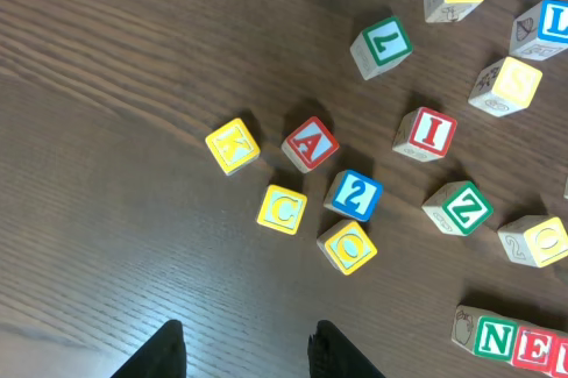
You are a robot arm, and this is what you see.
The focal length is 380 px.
Question: If pixels are streamed from the bottom row upward, does the green-faced cube near column 383, row 47 arrive after the yellow block near column 231, row 142?
Answer: yes

Question: If someone behind the camera can't find the yellow block near column 231, row 142, should I say check to the right or left of the green-faced cube near column 383, row 47?
Answer: left

Question: Consider two statements: the green-faced cube near column 383, row 47 is to the right of the yellow block near column 231, row 142, and the green-faced cube near column 383, row 47 is to the left of the yellow block near column 231, row 142. Which statement fails, the second claim or the first claim?
Answer: the second claim

Question: If you rotated this photo by 180 degrees, would the yellow block near column 231, row 142 be the higher of the two, compared with the green-faced cube near column 383, row 47?
Answer: yes

